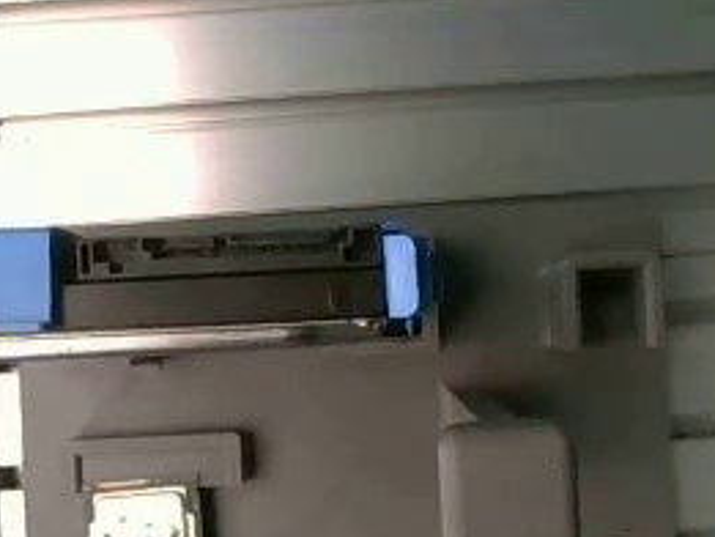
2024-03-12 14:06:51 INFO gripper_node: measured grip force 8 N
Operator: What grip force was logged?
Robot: The logged grip force was 8 N.
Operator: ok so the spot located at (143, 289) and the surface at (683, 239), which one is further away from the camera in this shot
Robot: The surface at (683, 239).
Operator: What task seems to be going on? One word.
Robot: Assembly
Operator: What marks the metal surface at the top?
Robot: Long, roughly horizontal grooves run across it.
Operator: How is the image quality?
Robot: Blurry, with overexposed glare at upper left
